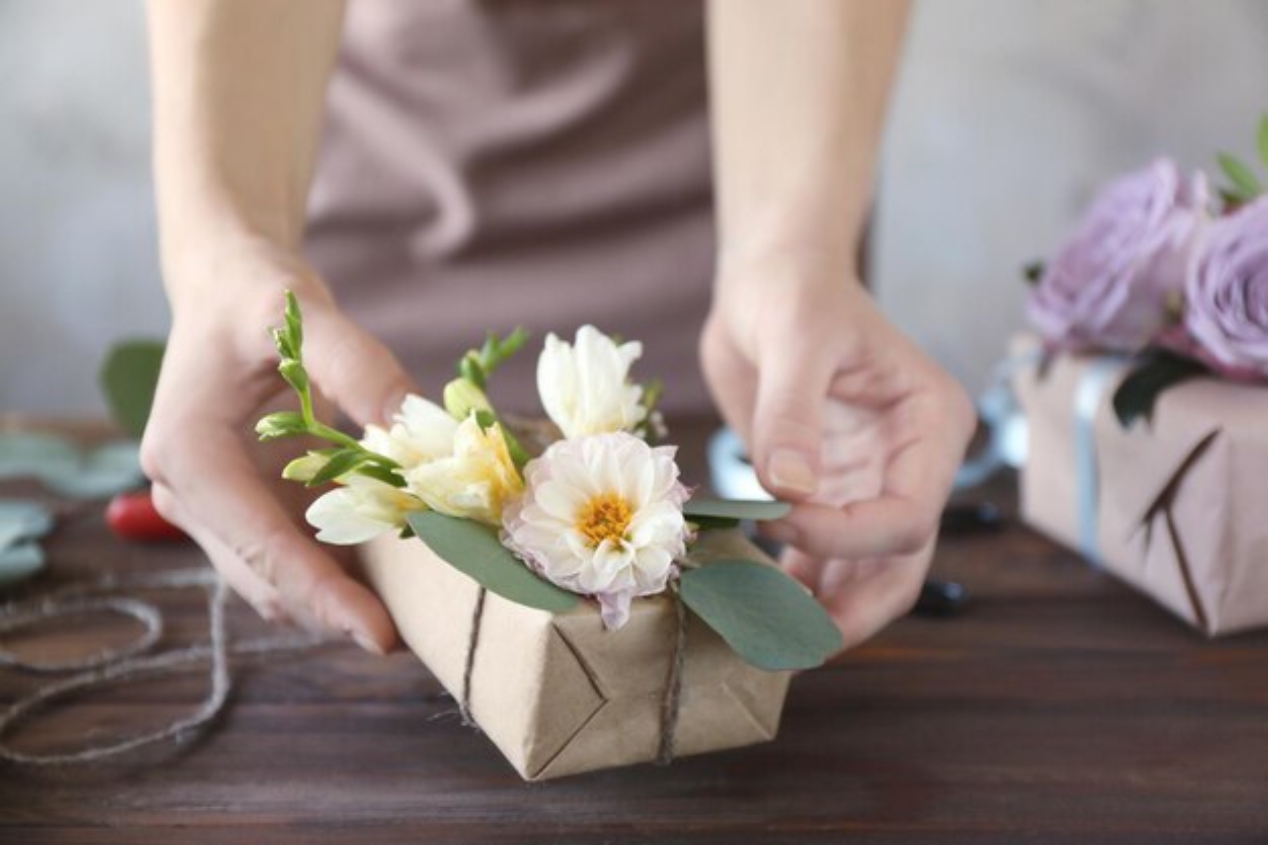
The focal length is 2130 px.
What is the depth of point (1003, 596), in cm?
88.6
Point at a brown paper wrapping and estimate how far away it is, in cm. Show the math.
Position in the image: (578, 665)
Endpoints: (371, 584), (776, 722)
Size in pixels = √((776 - 371)² + (722 - 584)²) = 428 px
Physical size ≈ 14.0 cm
Depth = focal length × physical size / size in pixels = 2130 × 14.0 / 428 = 69.7 cm
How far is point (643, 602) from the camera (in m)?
0.687
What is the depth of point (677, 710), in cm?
70.1
